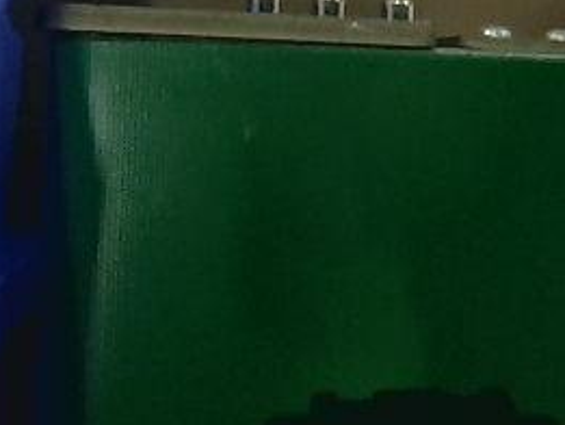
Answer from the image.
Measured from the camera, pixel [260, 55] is 19.9 centimetres away.
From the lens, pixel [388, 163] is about 20.4 centimetres away.
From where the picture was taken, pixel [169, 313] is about 20.7 centimetres away.
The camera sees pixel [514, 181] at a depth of 20.6 centimetres.
